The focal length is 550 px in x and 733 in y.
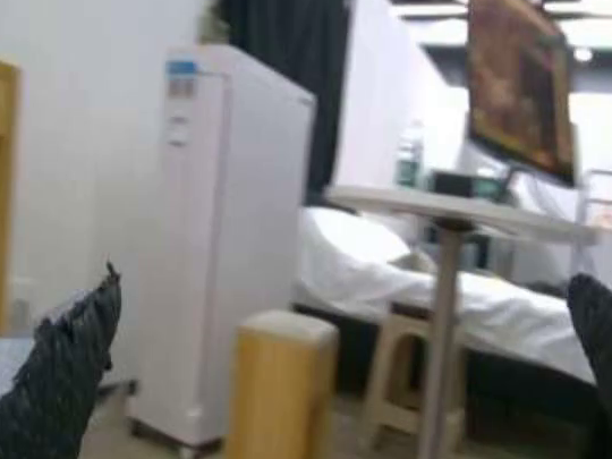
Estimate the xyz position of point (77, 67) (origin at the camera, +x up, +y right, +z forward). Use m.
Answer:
(0.431, -0.818, 2.006)

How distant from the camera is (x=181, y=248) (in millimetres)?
1840

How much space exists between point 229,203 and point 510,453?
1574 mm

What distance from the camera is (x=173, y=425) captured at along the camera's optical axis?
71.67 inches

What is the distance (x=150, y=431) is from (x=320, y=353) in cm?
75.3

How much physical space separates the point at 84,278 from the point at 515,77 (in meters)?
1.570

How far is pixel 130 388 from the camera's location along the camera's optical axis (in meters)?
2.317

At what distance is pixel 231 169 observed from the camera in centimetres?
183.3

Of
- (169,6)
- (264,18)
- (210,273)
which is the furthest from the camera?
(264,18)

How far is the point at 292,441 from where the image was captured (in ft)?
5.016

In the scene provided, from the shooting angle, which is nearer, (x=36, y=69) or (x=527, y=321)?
(x=36, y=69)

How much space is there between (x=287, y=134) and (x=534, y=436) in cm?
153.2

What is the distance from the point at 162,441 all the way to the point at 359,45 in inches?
115.91

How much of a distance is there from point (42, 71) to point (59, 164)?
9.44 inches

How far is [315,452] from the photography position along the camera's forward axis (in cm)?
173.1

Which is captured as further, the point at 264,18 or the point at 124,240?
the point at 264,18

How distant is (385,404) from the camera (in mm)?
2221

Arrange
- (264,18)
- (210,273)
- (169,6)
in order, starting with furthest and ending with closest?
(264,18) → (169,6) → (210,273)

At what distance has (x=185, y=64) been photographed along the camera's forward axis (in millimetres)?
1861

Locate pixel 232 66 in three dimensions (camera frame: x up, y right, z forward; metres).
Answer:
(0.386, -0.235, 1.796)

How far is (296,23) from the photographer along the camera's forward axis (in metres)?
3.409

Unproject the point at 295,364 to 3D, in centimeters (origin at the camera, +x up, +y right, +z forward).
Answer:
(-28.7, -3.2, 153.9)

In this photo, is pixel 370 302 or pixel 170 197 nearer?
pixel 170 197
